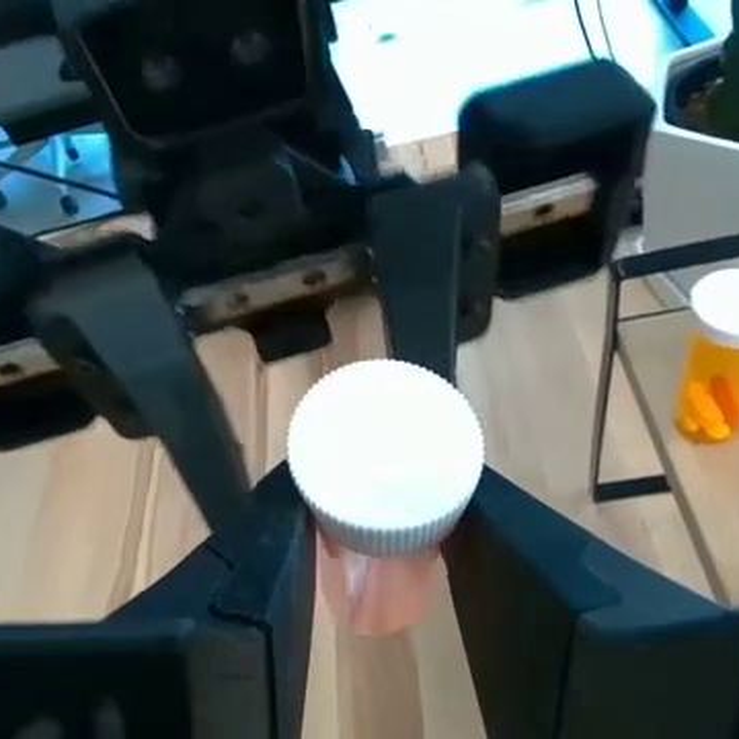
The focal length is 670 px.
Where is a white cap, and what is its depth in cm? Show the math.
Position in the image: (384, 438)
Edges: (288, 457), (483, 457)
Size in the image = 483 - 288 = 195 px
Physical size ≈ 2.6 cm
Depth = focal length * physical size / size in the image = 670 * 2.6 / 195 = 8.9 cm
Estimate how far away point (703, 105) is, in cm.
37.8
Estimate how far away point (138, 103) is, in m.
0.140
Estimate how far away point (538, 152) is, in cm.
15.0
